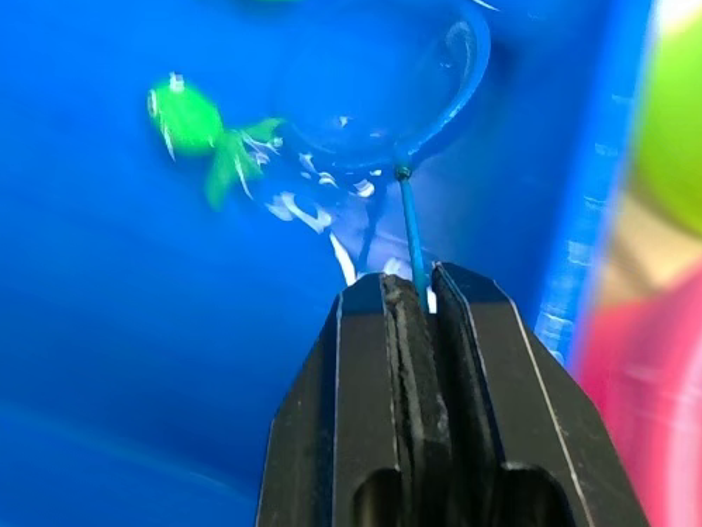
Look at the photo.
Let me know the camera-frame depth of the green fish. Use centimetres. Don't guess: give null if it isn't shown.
16.7
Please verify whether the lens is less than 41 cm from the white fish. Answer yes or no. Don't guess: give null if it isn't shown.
null
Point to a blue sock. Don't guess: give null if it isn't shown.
null
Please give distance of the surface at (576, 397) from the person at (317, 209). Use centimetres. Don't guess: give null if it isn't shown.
null
